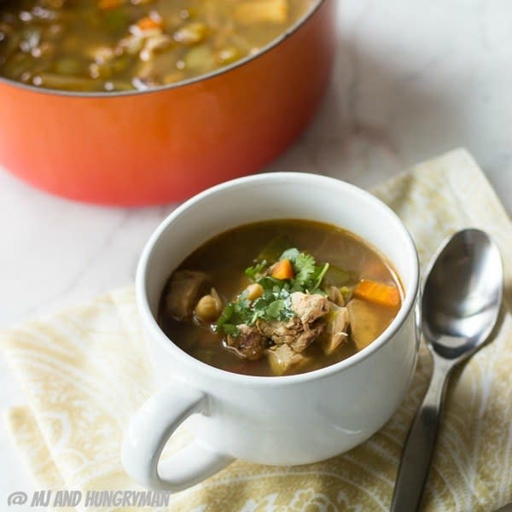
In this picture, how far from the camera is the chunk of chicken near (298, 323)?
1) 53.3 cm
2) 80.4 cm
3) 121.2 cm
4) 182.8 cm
1)
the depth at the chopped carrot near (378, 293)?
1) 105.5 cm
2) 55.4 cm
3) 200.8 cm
2)
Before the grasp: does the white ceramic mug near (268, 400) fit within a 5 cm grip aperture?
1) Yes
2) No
2)
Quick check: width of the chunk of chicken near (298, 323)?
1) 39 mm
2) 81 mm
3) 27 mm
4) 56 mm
3)
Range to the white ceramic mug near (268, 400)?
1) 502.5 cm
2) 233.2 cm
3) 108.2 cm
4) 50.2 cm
4)
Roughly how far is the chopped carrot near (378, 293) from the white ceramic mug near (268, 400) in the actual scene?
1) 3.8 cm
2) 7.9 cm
2)
